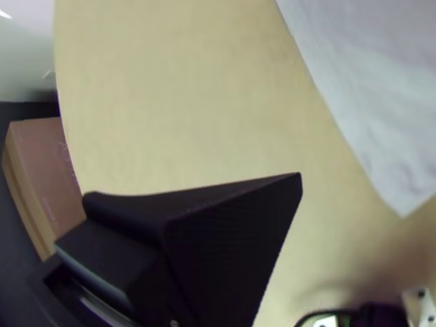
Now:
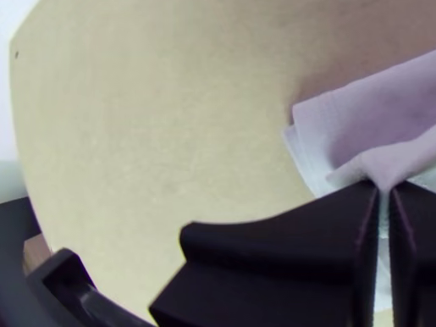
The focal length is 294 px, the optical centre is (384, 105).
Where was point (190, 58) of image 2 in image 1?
out of view
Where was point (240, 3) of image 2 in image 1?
out of view
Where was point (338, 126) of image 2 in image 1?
out of view
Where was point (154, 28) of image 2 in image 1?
out of view
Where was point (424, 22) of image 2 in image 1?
out of view
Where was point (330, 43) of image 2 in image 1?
out of view
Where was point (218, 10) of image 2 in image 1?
out of view
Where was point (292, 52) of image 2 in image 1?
out of view
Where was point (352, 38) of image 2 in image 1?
out of view
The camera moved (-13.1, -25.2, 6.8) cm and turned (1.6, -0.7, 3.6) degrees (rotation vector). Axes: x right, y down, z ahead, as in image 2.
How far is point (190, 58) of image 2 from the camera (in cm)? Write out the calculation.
Same point in image 1: out of view, so can't triangulate
Estimated depth ≈ 12.5 cm
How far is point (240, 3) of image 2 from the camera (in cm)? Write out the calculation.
Same point in image 1: out of view, so can't triangulate
Estimated depth ≈ 13.1 cm
